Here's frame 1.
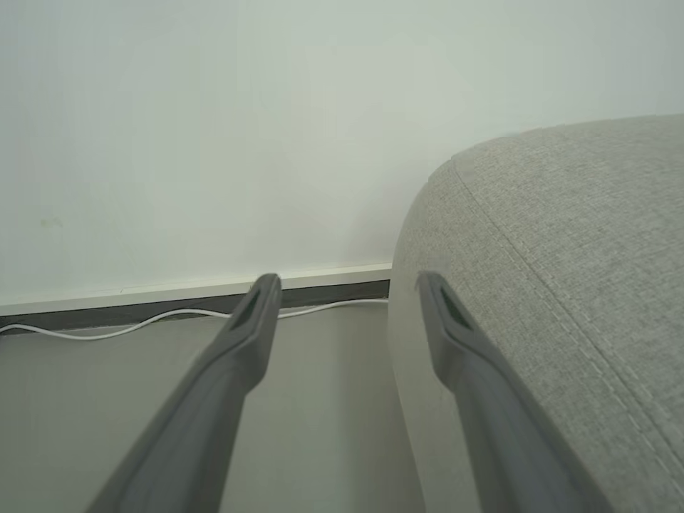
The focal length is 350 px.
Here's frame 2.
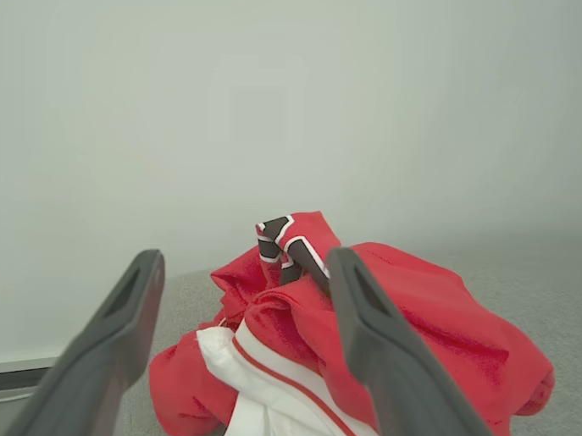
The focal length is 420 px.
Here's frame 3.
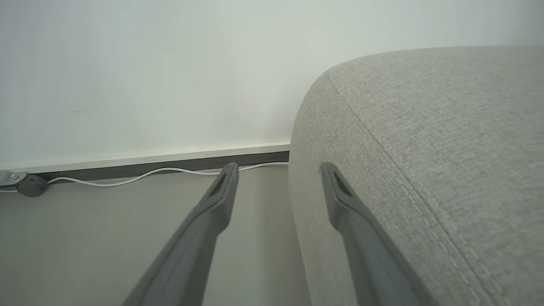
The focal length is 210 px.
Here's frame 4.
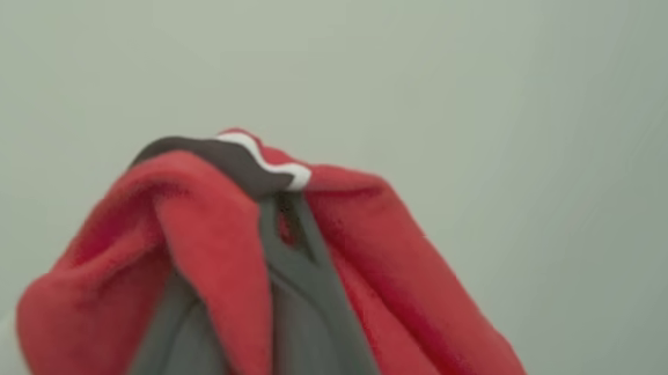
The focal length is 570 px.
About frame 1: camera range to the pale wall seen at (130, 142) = 15.4 in.
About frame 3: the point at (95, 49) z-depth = 13.8 in.
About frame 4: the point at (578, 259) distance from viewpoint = 25.0 in.
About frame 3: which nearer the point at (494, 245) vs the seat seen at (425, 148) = The point at (494, 245).
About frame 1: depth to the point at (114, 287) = 20.4 in.
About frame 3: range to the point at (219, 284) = 13.7 in.
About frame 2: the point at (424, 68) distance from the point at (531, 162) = 11.0 in.
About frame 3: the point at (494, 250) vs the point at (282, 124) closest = The point at (494, 250).
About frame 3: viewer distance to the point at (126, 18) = 12.9 in.
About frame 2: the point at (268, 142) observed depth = 21.7 in.
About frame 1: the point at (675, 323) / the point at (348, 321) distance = 16.8 in.
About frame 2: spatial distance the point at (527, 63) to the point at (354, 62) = 9.8 in.
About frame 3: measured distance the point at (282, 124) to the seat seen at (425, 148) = 15.3 in.
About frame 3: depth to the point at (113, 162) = 19.7 in.
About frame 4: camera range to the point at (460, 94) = 21.5 in.
